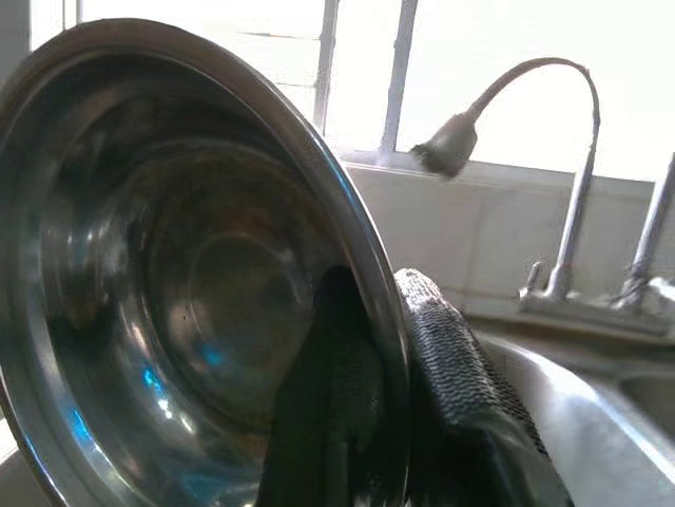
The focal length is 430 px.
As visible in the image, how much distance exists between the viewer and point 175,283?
14.3 centimetres

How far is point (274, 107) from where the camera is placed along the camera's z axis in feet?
0.212

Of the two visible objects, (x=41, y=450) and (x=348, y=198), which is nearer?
(x=348, y=198)

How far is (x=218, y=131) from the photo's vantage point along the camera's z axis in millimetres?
111

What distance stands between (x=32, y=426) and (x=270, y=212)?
0.099 m

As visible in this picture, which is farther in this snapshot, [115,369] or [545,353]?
[545,353]

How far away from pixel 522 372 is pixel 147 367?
47.0 centimetres

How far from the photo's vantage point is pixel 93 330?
14.4cm

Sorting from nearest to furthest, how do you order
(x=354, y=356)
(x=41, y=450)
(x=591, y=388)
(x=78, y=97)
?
(x=354, y=356) < (x=78, y=97) < (x=41, y=450) < (x=591, y=388)

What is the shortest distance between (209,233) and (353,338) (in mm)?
83

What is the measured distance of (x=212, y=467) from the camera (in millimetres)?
135

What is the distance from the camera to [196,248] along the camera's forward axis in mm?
137

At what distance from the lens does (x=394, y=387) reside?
0.065m

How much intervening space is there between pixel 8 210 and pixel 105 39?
0.249ft

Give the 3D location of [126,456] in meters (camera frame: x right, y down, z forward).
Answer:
(-0.069, 0.067, 0.137)

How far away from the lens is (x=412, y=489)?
65mm

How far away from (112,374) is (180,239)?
0.174ft

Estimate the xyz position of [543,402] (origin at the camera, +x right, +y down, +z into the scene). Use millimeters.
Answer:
(230, 173, 478)

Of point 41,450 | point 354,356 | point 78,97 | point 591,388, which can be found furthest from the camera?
point 591,388

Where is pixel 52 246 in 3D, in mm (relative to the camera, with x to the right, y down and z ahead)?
(-92, -1, 136)

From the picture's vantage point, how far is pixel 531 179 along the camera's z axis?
2.075ft

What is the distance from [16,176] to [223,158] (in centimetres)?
6.0

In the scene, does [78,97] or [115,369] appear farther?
[115,369]
